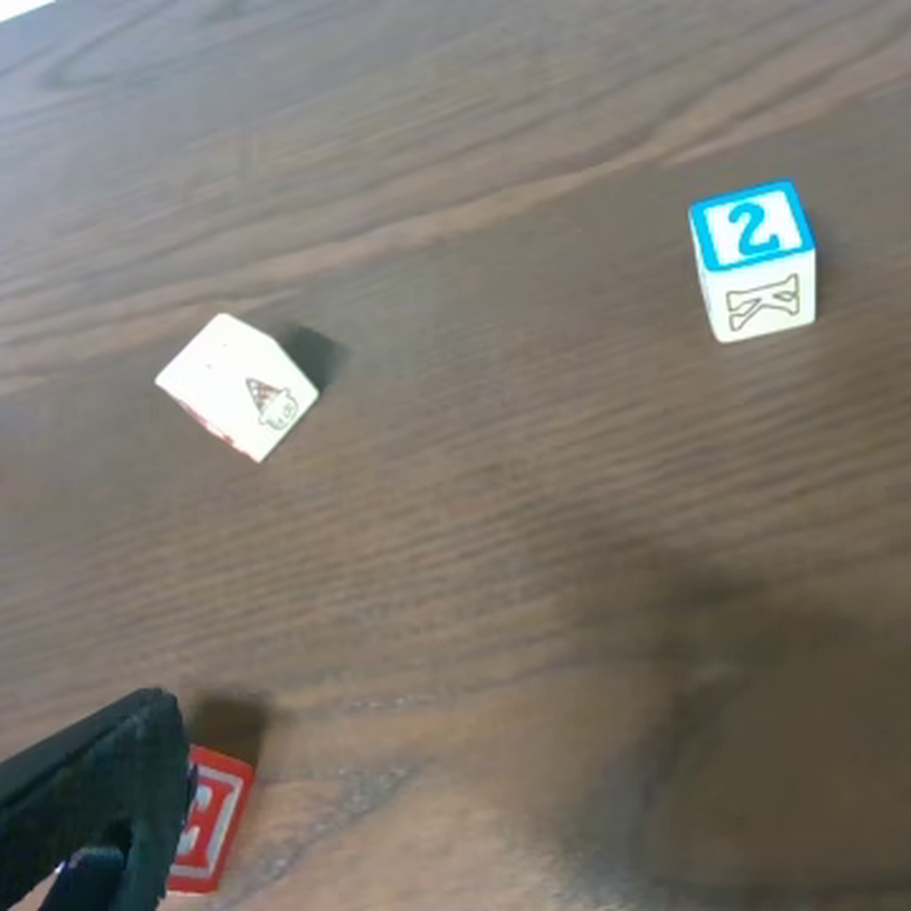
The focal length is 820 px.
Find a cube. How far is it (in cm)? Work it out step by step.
Location: (752, 236)
Endpoints: (740, 190), (773, 330)
Size in the image = √((773 - 740)² + (330 - 190)²) = 144 px
True size ≈ 4.0 cm
Depth = focal length × true size / size in the image = 820 × 4.0 / 144 = 22.8 cm
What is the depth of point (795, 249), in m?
0.21
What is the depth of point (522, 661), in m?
0.20
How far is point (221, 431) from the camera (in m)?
0.25
